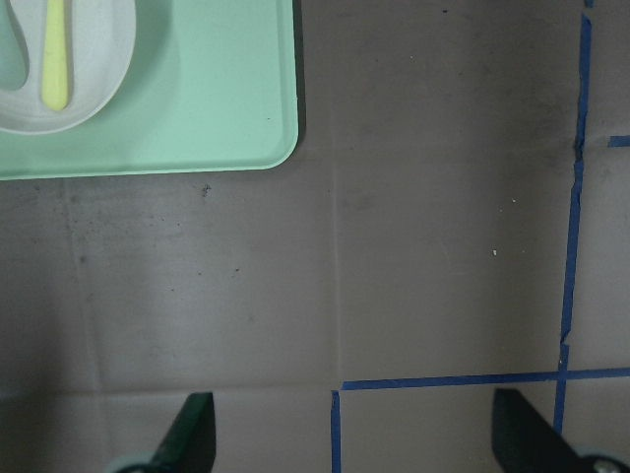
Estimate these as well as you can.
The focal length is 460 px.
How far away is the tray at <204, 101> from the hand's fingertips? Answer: Close to 13.2 inches.
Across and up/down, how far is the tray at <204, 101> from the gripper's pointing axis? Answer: Move 4.6 inches to the left and 6.1 inches up.
